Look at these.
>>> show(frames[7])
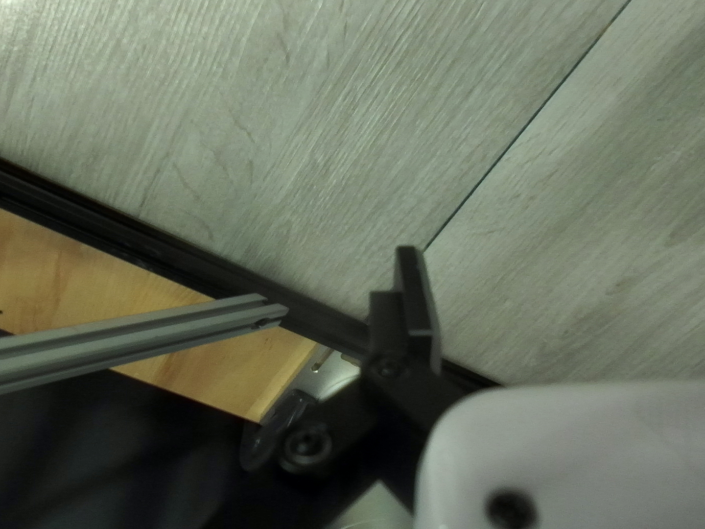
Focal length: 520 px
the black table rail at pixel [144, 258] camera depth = 350 millimetres
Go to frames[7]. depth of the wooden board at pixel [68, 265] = 379 millimetres
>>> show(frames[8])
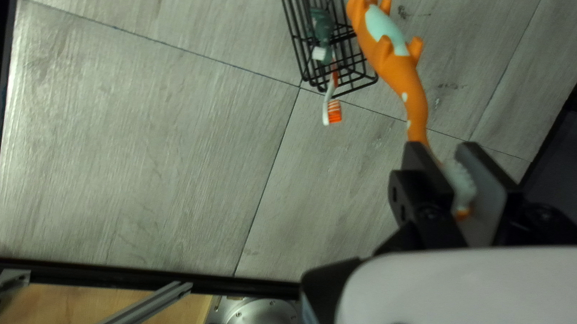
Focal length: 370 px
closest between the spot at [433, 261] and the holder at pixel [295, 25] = the spot at [433, 261]
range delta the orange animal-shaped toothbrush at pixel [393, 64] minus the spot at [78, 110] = -241 millimetres
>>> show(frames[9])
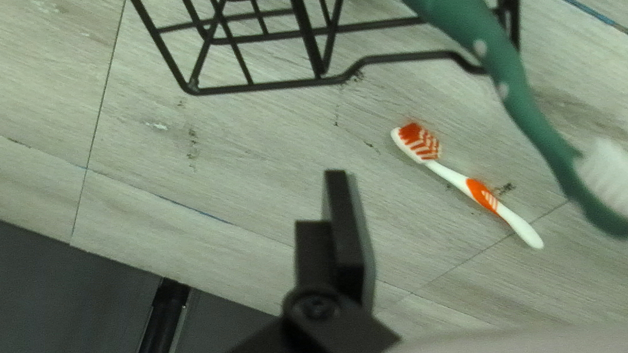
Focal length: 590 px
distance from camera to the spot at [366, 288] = 114 millimetres
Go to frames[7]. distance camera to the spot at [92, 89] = 303 millimetres
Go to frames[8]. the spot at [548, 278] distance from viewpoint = 75 millimetres
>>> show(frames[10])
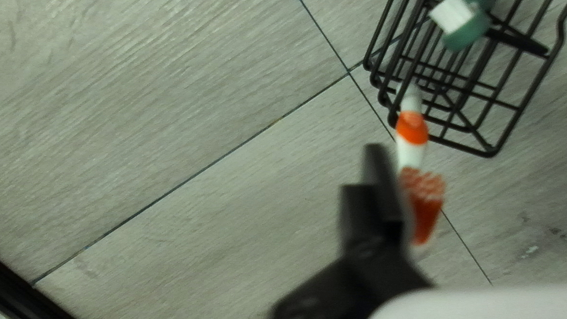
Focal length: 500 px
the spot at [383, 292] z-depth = 100 millimetres
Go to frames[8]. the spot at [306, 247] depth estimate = 584 millimetres
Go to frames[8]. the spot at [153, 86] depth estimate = 428 millimetres
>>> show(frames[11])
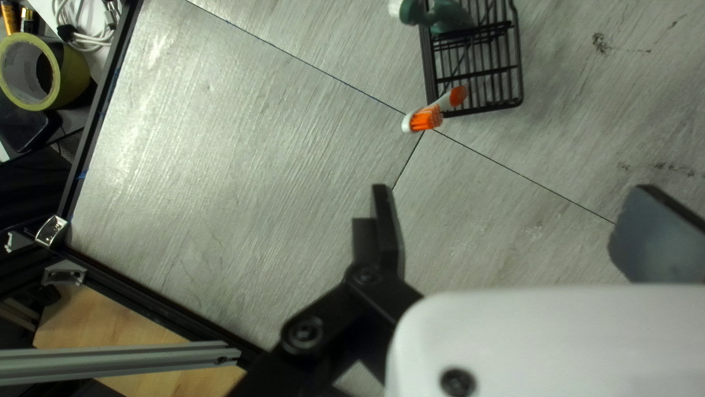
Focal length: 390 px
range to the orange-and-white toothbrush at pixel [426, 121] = 234 millimetres
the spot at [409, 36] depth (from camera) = 368 millimetres
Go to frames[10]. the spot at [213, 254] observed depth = 398 millimetres
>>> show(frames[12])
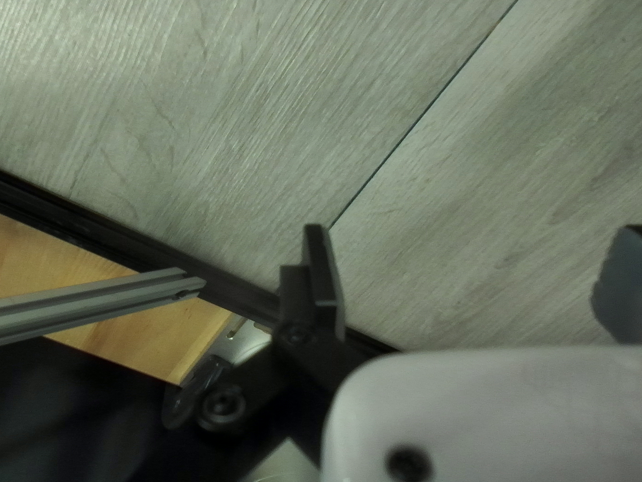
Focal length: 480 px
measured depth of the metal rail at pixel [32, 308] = 259 millimetres
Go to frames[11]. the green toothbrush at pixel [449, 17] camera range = 269 millimetres
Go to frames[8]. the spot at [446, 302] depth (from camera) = 71 millimetres
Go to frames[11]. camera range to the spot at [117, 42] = 405 millimetres
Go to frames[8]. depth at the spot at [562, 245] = 102 millimetres
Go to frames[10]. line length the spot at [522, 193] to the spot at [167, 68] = 273 millimetres
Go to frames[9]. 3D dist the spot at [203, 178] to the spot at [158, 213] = 79 millimetres
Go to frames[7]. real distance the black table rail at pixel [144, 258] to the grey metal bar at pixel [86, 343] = 90 millimetres
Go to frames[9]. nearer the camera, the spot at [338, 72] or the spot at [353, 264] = the spot at [353, 264]
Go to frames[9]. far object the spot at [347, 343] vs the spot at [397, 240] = the spot at [397, 240]
